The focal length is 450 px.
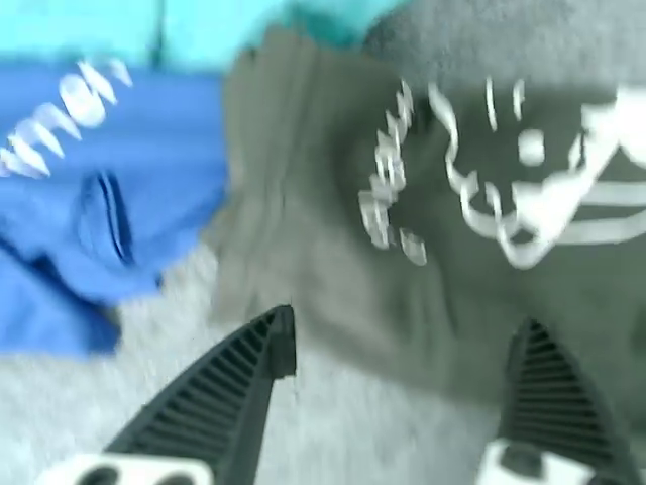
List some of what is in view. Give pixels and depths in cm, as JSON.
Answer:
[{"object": "olive cloth", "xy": [323, 253], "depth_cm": 21.8}, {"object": "blue shirt", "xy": [110, 192], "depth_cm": 19.1}]

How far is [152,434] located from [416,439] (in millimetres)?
190

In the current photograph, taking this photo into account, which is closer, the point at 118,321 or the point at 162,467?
the point at 162,467

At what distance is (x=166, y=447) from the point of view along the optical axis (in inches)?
3.19

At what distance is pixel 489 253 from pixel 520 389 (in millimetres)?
133

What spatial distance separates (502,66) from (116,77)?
0.160 m

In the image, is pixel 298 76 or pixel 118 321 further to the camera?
pixel 118 321

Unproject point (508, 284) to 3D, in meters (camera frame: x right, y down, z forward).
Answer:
(0.091, 0.020, 0.223)

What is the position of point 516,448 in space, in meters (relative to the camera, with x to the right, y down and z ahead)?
(0.032, 0.033, 0.075)

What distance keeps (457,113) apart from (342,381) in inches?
5.59

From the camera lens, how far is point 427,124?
0.208 m

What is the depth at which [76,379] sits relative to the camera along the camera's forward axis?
0.235 m

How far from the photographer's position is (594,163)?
0.210m

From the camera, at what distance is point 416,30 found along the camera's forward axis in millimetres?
200

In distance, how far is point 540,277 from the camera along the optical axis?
0.221 metres

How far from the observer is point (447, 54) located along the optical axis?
201mm

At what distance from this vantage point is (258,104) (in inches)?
7.29

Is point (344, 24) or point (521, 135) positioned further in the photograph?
point (521, 135)
